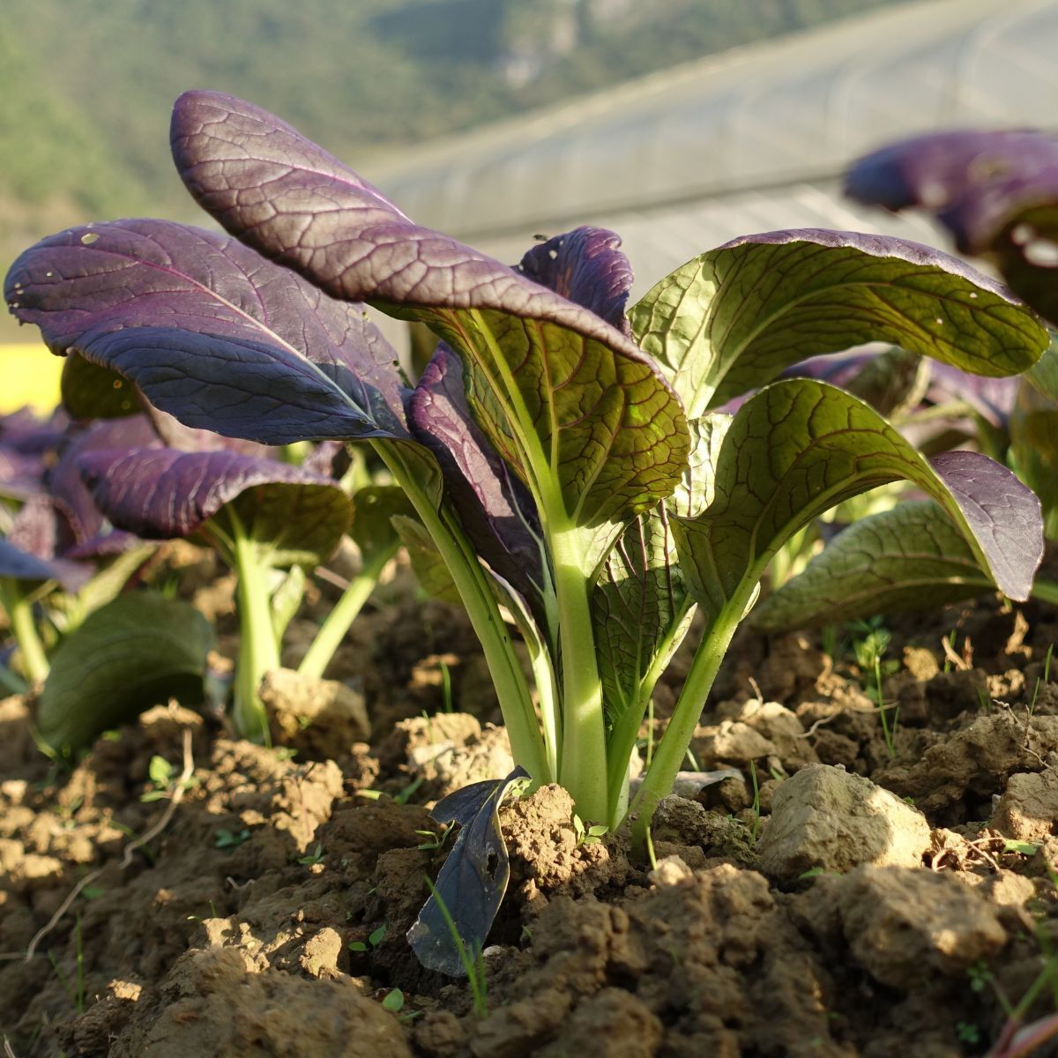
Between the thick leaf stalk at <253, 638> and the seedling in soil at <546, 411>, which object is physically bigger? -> The seedling in soil
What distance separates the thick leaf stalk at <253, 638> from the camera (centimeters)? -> 49 centimeters
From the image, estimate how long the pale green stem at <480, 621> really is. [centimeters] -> 7 centimeters
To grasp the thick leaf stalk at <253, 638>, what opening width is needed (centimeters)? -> 1 centimeter
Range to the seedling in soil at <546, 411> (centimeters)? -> 33 centimeters
